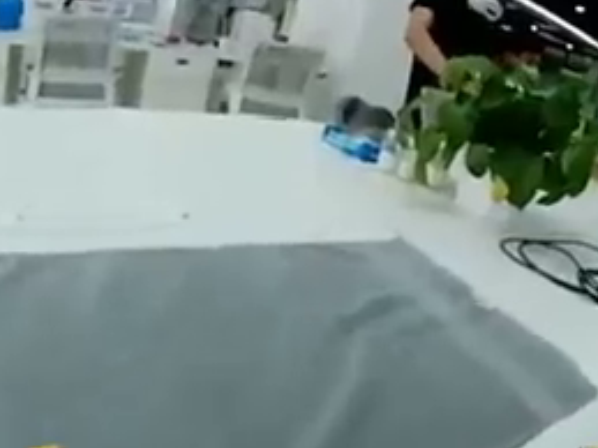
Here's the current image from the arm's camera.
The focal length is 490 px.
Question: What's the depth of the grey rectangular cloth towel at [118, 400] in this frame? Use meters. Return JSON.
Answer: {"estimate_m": 0.29}

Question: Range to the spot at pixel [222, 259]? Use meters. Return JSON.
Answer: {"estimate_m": 0.50}

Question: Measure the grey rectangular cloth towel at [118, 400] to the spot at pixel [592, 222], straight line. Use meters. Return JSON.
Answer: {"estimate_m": 1.10}

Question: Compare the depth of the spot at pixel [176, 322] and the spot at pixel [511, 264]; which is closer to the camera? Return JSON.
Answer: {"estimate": "spot at pixel [176, 322]"}

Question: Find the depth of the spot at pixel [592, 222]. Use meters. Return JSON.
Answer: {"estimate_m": 1.02}

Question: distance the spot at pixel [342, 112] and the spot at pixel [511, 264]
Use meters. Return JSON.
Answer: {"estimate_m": 0.60}

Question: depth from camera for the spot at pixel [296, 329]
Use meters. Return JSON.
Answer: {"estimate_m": 0.42}

